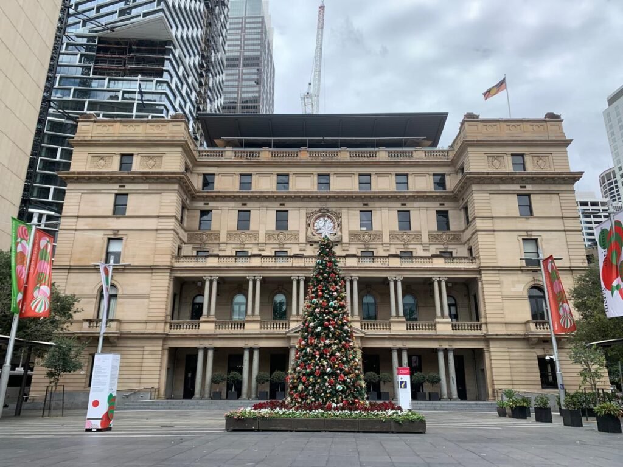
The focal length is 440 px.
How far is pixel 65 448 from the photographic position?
11.8m

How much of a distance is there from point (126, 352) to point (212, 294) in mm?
7704

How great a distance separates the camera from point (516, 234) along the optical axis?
3628 centimetres

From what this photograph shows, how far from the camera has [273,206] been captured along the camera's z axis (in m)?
40.7

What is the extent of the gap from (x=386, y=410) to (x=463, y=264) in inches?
854

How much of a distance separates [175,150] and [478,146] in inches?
1034

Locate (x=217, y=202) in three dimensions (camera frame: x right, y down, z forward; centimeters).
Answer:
(-869, -290, 4097)

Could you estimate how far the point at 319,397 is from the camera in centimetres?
1723

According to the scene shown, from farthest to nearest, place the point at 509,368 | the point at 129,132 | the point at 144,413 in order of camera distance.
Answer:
the point at 129,132 > the point at 509,368 > the point at 144,413

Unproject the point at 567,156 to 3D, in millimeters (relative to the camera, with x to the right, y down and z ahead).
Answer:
(22009, -6621, 38125)

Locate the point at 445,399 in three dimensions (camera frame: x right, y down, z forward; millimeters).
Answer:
(9907, 12299, 32875)

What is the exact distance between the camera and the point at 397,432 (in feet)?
51.9

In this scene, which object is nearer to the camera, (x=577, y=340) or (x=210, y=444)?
(x=210, y=444)

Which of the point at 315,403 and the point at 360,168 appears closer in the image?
the point at 315,403

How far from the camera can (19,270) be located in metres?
20.2

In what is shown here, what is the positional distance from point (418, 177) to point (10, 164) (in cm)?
3499

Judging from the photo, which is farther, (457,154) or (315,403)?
(457,154)

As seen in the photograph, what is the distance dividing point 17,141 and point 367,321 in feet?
107

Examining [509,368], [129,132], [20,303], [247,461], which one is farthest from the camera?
[129,132]

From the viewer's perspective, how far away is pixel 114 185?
3812cm

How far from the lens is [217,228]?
1583 inches

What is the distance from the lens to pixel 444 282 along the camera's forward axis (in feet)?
117

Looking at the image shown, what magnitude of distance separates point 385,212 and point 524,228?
11.6 metres
